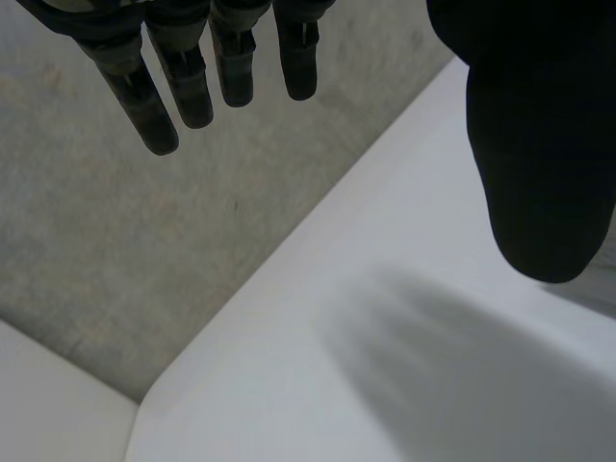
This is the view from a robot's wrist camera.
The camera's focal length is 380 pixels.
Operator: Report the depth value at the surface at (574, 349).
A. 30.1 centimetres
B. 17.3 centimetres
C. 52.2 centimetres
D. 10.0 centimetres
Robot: B.
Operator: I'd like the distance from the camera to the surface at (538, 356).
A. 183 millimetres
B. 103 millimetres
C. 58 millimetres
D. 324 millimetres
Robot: A.
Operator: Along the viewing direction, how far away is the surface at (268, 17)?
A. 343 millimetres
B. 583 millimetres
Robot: B.
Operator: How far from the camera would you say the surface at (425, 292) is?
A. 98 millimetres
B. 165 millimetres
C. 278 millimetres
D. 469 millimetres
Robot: C.
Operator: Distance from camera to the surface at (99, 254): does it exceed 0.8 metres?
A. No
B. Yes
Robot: A.
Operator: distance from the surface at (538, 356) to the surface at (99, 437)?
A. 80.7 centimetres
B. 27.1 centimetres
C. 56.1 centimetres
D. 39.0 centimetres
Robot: C.
